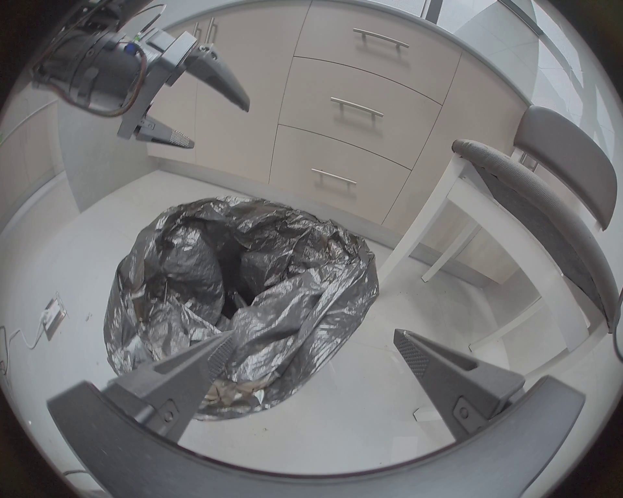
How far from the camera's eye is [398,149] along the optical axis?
1.392ft

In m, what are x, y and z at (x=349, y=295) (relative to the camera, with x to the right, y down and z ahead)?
(0.032, 0.039, 0.138)

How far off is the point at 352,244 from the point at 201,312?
0.197m

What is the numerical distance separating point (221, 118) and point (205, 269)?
614mm

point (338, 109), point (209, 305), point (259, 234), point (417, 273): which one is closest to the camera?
point (209, 305)

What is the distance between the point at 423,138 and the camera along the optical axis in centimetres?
38.1

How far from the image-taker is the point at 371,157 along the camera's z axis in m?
0.462

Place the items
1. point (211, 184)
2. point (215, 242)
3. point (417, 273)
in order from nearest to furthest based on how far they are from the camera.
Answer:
point (215, 242), point (417, 273), point (211, 184)

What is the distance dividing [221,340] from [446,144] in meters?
0.645

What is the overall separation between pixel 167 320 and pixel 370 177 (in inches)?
22.89

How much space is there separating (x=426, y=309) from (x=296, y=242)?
22.05 inches

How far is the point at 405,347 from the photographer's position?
74 millimetres

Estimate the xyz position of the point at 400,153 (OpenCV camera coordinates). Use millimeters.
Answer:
(267, -290, 429)

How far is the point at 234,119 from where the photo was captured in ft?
1.525

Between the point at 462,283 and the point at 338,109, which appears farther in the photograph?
the point at 462,283

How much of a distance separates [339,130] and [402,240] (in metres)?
0.372

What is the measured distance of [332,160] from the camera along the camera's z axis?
1.642 ft

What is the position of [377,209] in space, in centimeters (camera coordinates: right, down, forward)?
(23.3, -14.0, 56.6)

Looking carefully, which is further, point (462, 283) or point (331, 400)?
point (462, 283)

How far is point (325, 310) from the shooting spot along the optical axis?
0.123 metres

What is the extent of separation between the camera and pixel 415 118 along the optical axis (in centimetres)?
35.2

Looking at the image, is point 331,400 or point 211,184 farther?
point 211,184

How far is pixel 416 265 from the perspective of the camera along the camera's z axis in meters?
0.673
